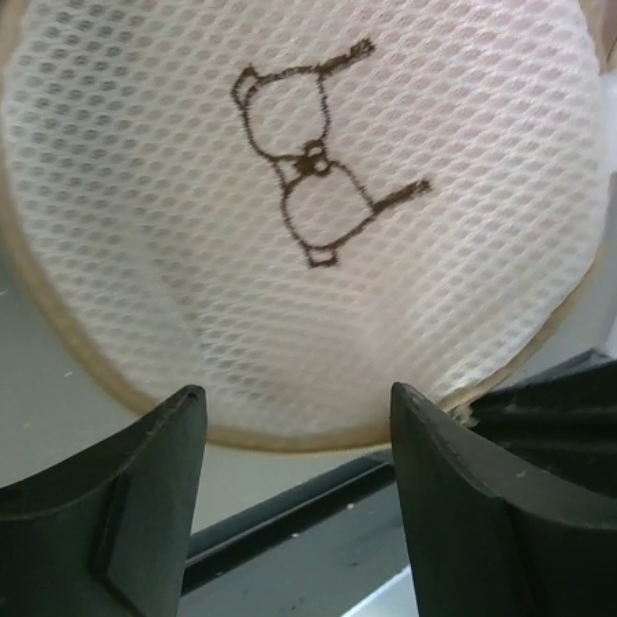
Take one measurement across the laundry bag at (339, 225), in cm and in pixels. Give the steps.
Real size ≈ 16.2 cm
Opposite edges: (0, 225), (602, 225)
Size in pixels = 602 − 0 = 602 px
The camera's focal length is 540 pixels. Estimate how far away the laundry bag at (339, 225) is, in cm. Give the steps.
Depth = focal length × real size ÷ size in pixels = 540 × 16.2 ÷ 602 = 14.5 cm
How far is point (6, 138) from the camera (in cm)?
13.7
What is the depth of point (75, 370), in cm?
19.9
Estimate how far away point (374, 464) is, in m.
0.395
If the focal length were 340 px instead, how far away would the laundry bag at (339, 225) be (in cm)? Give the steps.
Depth = focal length × real size ÷ size in pixels = 340 × 16.2 ÷ 602 = 9.1 cm
